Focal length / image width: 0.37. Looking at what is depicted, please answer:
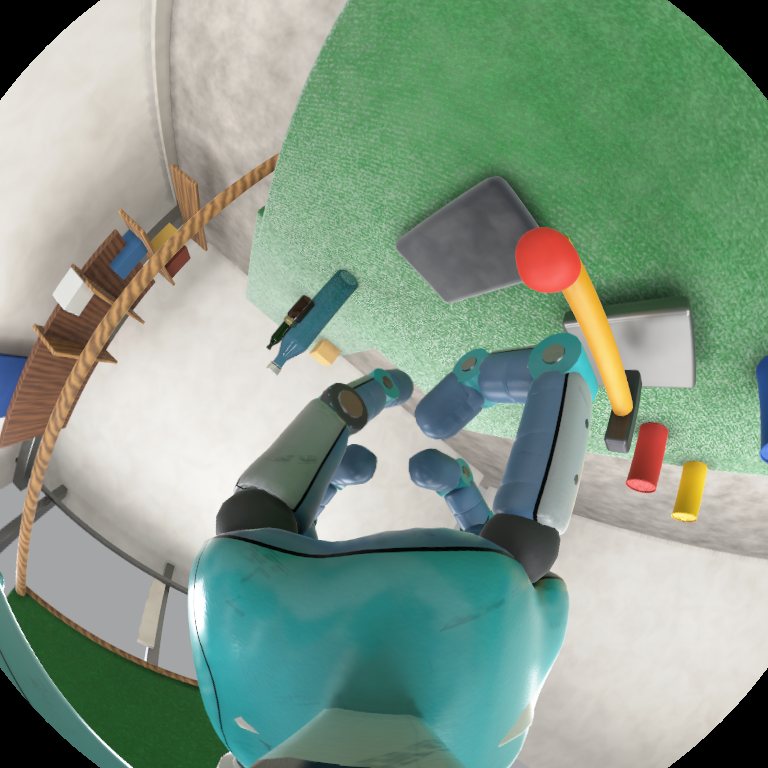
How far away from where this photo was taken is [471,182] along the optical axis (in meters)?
0.270

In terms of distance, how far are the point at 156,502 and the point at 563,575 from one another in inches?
247.17

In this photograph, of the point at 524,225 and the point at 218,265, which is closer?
the point at 524,225

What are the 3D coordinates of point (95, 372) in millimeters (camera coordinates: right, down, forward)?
(-3614, -144, 2307)

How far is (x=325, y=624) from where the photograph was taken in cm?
2.4

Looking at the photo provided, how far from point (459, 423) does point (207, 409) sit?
373.0 centimetres

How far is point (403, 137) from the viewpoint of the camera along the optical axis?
255mm

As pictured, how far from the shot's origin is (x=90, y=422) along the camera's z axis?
7.418ft

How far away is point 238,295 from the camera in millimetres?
3230

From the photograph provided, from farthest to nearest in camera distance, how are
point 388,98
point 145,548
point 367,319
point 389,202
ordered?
point 145,548
point 367,319
point 389,202
point 388,98

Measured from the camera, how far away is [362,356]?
3.449 metres

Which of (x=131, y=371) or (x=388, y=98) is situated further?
(x=131, y=371)

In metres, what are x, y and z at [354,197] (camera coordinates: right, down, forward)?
(-0.047, -0.296, 0.389)

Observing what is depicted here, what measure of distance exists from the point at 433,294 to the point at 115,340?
396.0 centimetres

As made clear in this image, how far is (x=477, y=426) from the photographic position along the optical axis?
958 millimetres

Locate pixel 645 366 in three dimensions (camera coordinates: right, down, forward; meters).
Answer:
(0.340, -0.023, 0.265)

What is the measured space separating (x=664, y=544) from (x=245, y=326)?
6.894 m

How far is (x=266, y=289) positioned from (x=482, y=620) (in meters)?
1.512

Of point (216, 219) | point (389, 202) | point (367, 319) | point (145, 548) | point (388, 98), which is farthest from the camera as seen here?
point (145, 548)

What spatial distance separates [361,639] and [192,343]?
3810 mm

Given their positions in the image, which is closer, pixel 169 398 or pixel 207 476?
pixel 169 398

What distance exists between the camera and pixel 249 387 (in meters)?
3.339

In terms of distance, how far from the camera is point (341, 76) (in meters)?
0.197
